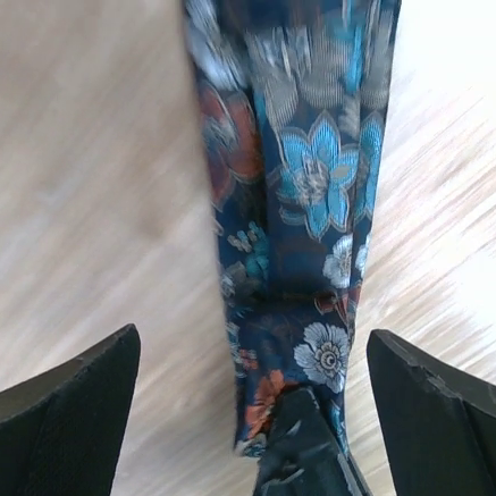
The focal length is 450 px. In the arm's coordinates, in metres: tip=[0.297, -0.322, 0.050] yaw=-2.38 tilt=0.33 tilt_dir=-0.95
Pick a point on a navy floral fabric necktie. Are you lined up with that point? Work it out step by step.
Navy floral fabric necktie: pixel (294, 73)
Where the gripper would land: (253, 284)
Gap right in the image ≈ 0.012 m
Gap up in the image ≈ 0.076 m
Image right, in the arm's axes = (cos(yaw), sin(yaw)) = (cos(-2.38), sin(-2.38)) = (-0.724, -0.690)
Image up, in the arm's axes = (-sin(yaw), cos(yaw)) = (0.690, -0.724)
Move = gap right × image right + gap up × image up = 0.012 × (-0.724, -0.690) + 0.076 × (0.690, -0.724) = (0.044, -0.063) m
New position = tip + move = (0.297, -0.322) + (0.044, -0.063) = (0.341, -0.385) m
Length of the move = √(0.044² + (-0.063)²) = 0.077 m
Lined up (within 0.02 m)? 0.077 ≥ 0.02, so no
